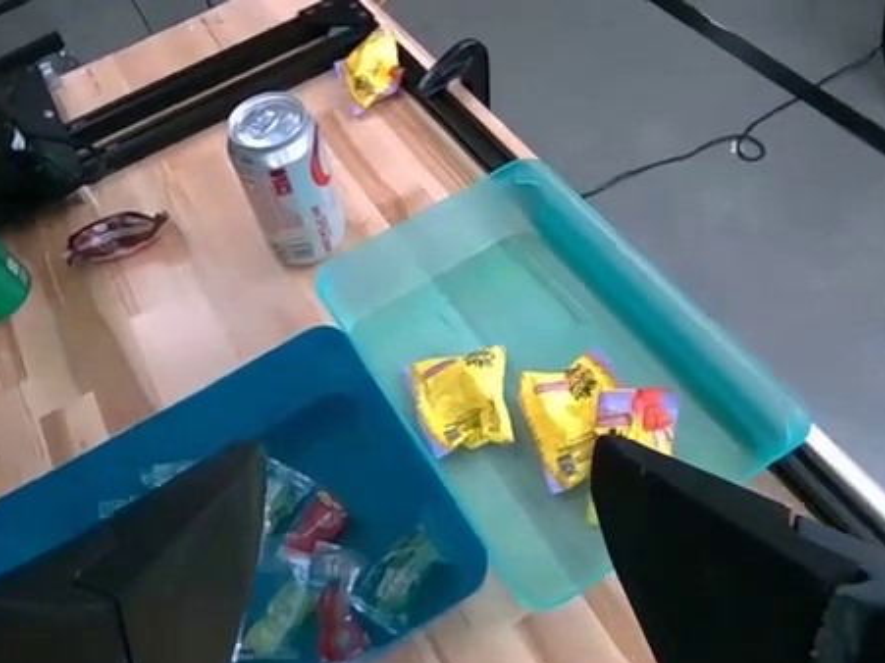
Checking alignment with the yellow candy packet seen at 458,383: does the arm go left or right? The answer is right.
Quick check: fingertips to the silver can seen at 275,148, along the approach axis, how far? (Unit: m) Roughly 0.340 metres.
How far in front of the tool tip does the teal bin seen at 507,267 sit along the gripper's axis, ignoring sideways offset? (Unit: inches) 15.1 inches in the pointing direction.
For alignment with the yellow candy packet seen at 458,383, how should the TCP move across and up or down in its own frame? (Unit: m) Shift 0.043 metres to the right and 0.113 metres down.
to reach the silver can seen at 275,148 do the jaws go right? No
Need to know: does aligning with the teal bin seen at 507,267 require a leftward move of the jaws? No
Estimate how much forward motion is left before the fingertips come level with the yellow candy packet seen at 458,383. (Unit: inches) Approx. 11.7 inches.
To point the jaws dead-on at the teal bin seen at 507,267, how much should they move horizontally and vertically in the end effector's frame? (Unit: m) To center the teal bin seen at 507,267 on the tool axis, the gripper moves 0.088 metres to the right and 0.055 metres down.
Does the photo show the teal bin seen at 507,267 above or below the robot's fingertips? The teal bin seen at 507,267 appears above the robot's fingertips in the photo.
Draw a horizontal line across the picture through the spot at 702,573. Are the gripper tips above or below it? In the picture, the gripper tips are above the spot at 702,573.
